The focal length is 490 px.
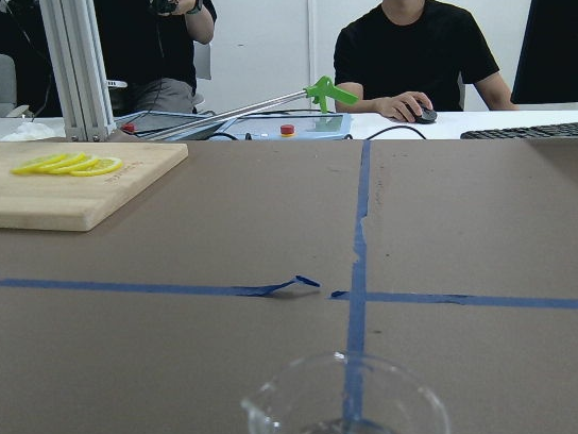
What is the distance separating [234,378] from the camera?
258 mm

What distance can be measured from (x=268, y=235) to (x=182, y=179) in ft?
0.624

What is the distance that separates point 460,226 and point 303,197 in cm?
15.5

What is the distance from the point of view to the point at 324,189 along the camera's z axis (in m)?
0.509

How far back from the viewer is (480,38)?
1531mm

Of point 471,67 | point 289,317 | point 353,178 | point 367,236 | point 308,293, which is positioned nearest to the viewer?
point 289,317

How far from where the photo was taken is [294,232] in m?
0.417

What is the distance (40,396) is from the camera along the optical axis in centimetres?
25.4

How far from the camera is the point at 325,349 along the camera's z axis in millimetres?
276

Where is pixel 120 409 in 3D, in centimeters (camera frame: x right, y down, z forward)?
(-8.2, 9.3, 24.3)

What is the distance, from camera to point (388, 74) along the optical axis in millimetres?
1567

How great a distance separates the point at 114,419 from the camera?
237mm

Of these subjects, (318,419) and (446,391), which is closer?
(318,419)

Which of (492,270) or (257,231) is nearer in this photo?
(492,270)

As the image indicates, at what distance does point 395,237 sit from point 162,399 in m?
0.225

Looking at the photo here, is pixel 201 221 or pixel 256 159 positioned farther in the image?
pixel 256 159

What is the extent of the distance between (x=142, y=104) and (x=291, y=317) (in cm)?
139.3

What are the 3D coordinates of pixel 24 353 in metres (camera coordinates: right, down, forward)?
(-0.151, 0.078, 0.286)

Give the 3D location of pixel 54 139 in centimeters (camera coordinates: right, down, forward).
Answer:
(-34.9, -11.5, 73.7)

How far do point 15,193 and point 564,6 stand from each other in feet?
2.291

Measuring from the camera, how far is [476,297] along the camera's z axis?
1.032 feet

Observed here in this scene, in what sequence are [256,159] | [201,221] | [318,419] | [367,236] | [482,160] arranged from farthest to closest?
[256,159] → [482,160] → [201,221] → [367,236] → [318,419]

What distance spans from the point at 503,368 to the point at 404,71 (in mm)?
1435
